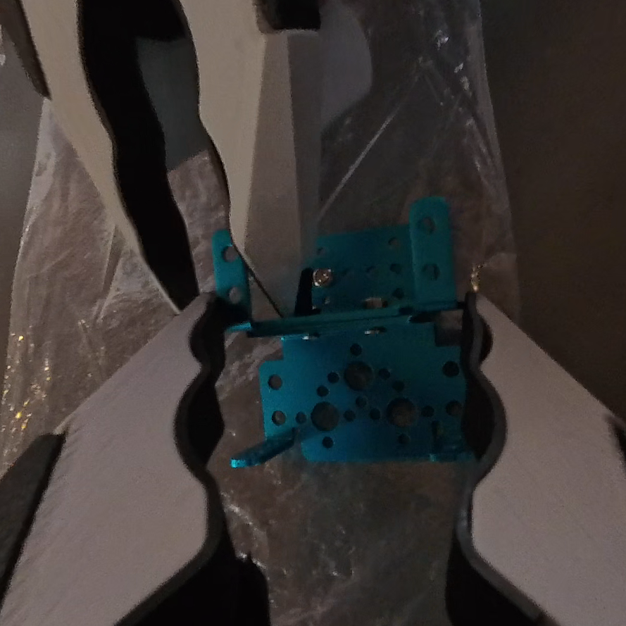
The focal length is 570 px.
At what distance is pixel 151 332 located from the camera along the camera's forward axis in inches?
7.51

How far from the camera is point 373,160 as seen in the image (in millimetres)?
181

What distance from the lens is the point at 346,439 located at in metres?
0.15

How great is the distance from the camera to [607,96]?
0.16 m

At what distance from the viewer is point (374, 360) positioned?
0.482 feet
